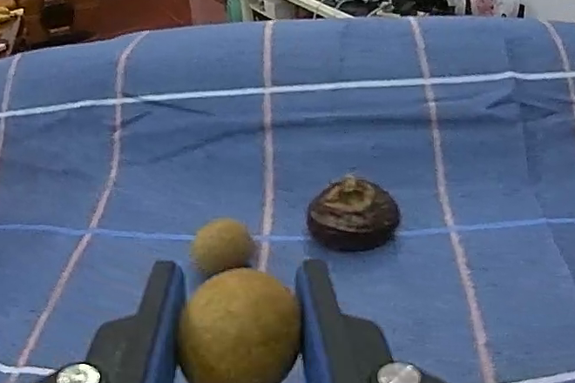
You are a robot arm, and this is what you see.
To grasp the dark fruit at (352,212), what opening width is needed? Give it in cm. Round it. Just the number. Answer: 4
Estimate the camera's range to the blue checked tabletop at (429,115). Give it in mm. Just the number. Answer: 274
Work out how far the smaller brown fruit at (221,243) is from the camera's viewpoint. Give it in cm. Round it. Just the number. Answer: 23
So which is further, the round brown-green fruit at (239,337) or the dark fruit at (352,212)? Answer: dark fruit
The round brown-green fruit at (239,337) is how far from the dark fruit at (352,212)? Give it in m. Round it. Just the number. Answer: 0.14
